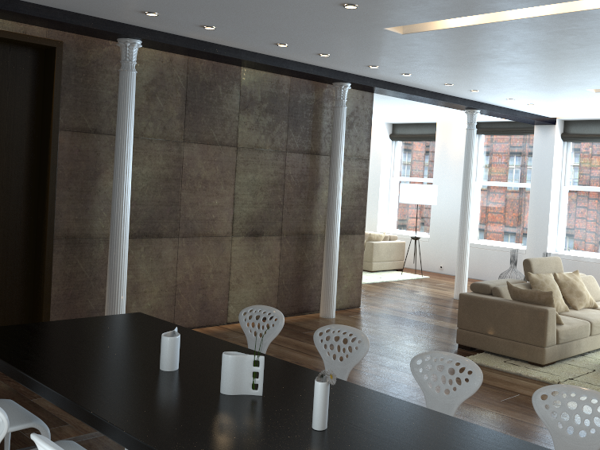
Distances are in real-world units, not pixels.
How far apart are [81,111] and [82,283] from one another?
1621mm

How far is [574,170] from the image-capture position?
12.3 metres

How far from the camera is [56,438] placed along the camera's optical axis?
14.5ft

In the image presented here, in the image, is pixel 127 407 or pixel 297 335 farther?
pixel 297 335

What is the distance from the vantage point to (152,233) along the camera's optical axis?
7216mm

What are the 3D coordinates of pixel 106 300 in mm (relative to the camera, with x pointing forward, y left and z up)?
(6694, 1833, -716)

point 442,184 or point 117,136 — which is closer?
point 117,136

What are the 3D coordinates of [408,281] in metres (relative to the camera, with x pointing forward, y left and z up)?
(12.55, -1.93, -0.99)

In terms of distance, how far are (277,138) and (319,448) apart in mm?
6023

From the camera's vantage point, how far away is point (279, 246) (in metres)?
8.45

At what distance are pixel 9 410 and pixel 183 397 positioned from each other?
1.10 metres

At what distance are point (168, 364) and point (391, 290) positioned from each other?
8.18m

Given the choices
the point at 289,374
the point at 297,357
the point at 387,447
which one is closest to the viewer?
the point at 387,447

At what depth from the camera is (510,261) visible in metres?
11.9

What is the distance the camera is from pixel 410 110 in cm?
1215

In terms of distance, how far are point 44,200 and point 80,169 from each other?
43 centimetres

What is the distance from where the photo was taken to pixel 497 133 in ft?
43.4

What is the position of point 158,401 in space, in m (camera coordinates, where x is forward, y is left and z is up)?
(2.97, 0.59, -0.73)

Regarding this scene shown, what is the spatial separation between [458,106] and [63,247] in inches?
246

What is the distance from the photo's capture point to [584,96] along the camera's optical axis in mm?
9213

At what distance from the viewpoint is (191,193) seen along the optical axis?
7497mm

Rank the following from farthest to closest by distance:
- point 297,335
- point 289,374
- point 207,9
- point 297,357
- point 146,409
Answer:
point 297,335, point 297,357, point 207,9, point 289,374, point 146,409

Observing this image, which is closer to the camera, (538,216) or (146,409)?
(146,409)
